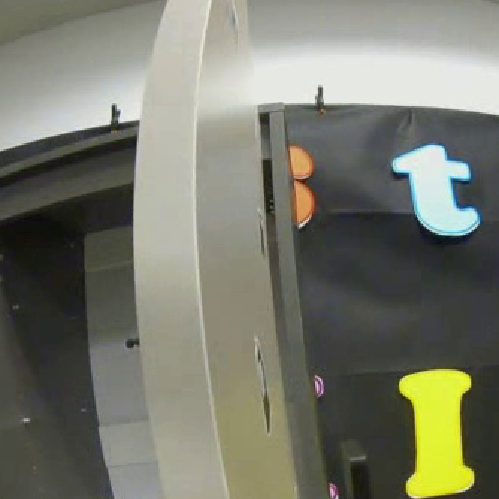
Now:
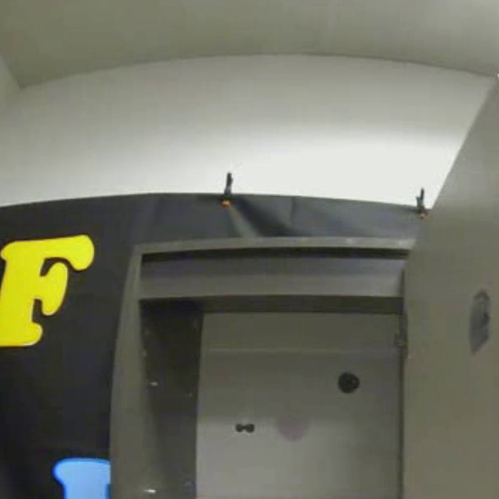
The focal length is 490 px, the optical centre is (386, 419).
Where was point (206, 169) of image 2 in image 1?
[96, 107]
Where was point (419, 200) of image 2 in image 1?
[313, 97]
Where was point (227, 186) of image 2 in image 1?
[114, 117]
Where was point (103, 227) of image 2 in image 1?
out of view
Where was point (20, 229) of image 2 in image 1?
out of view
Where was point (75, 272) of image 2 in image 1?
out of view
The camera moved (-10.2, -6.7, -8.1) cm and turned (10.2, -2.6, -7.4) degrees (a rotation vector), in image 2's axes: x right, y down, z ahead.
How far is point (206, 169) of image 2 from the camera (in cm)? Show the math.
Match in image 1: (96, 107)
Lens distortion: too large to triangulate
Estimated depth ≈ 105.1 cm
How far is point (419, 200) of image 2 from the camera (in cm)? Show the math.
Match in image 1: (313, 97)
Lens distortion: too large to triangulate
Estimated depth ≈ 115.9 cm
